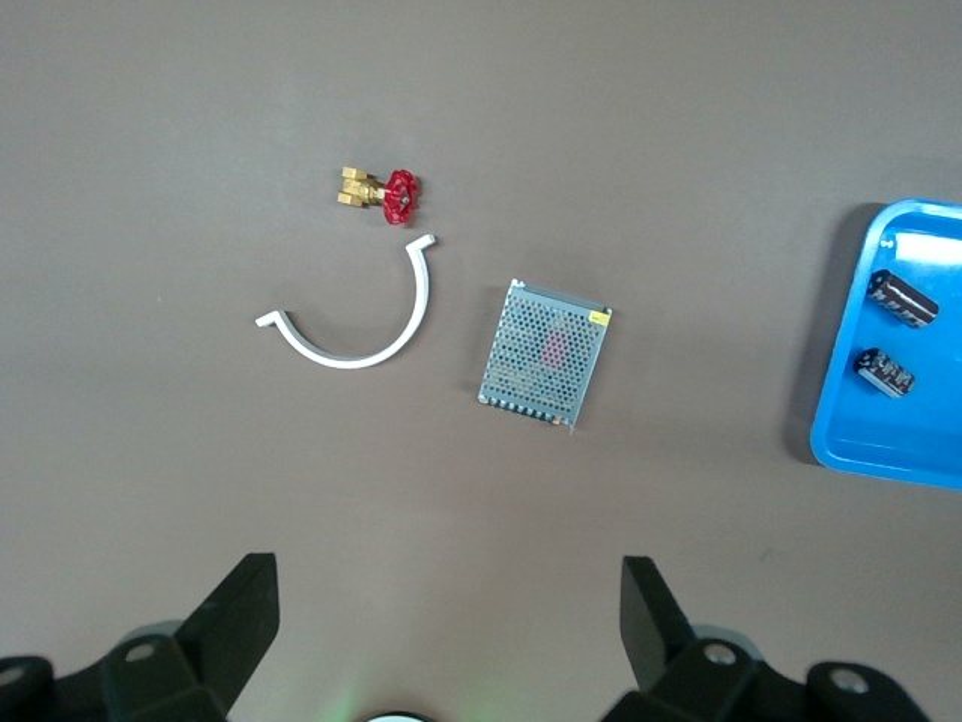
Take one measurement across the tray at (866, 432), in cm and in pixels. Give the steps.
Physical size ≈ 25.9 cm
Edge pixels: (886, 208), (886, 477)
Size in pixels = 477 - 208 = 269 px
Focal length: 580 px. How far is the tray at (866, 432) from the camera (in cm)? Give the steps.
Depth = focal length × physical size / size in pixels = 580 × 25.9 / 269 = 55.8 cm
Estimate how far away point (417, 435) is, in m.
0.625
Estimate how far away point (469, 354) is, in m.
0.604
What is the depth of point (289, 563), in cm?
66.3
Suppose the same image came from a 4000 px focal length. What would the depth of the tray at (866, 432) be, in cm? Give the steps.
Depth = focal length × physical size / size in pixels = 4000 × 25.9 / 269 = 385.1 cm
